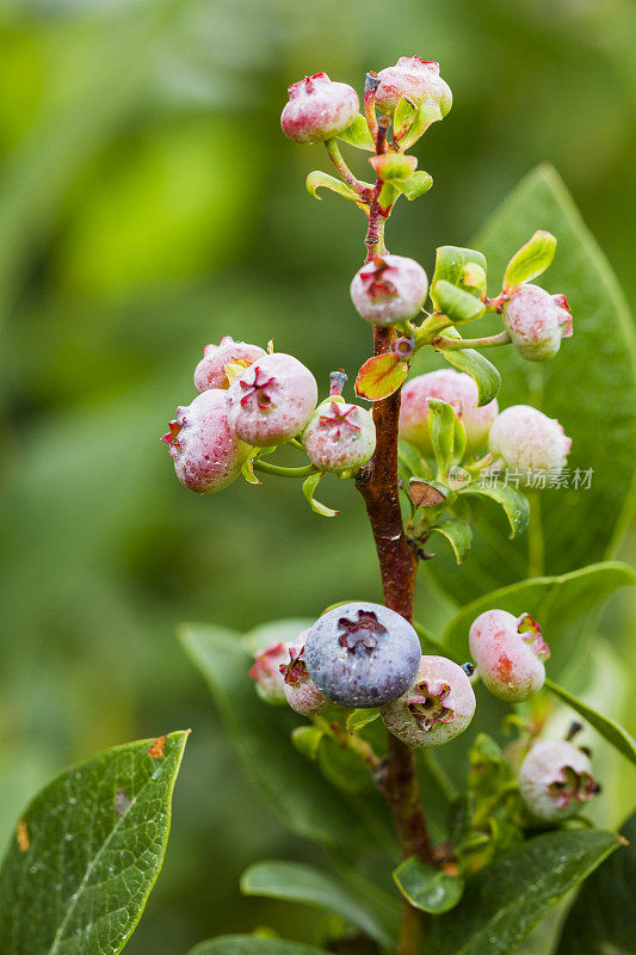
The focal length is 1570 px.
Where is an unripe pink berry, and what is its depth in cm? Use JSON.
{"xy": [205, 444], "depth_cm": 19.6}
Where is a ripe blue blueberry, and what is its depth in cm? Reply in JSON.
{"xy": [362, 654], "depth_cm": 18.7}
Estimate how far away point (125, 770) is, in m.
0.21
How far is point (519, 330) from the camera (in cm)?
19.7
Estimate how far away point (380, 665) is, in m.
0.19
